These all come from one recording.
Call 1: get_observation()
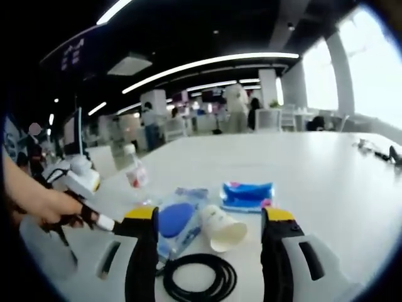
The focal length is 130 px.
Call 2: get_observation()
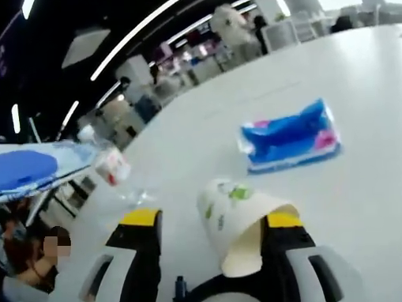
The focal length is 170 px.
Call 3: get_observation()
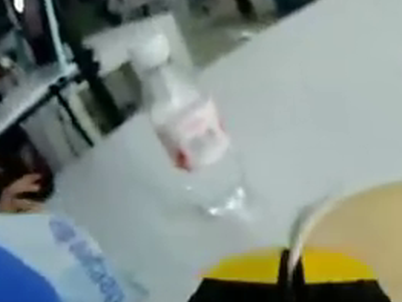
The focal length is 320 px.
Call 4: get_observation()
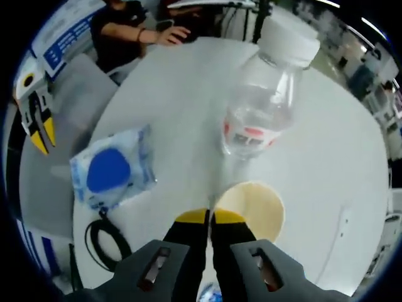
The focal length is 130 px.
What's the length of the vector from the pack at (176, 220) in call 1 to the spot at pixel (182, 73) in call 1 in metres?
Roughly 5.272 m

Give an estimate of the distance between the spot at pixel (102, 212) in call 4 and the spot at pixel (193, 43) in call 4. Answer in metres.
Roughly 0.483 m

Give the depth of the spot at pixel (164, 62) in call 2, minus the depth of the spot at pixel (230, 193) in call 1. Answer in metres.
2.796 m

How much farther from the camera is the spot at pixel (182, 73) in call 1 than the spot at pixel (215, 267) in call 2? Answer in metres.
4.306 m

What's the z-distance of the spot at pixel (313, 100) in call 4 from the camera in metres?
Roughly 0.235 m

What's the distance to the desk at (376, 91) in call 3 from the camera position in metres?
Roughly 0.362 m

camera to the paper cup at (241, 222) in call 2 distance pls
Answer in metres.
Roughly 0.097 m

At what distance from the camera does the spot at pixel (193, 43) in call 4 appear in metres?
Roughly 0.310 m

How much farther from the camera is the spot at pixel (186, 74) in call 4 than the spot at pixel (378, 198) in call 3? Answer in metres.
0.160 m

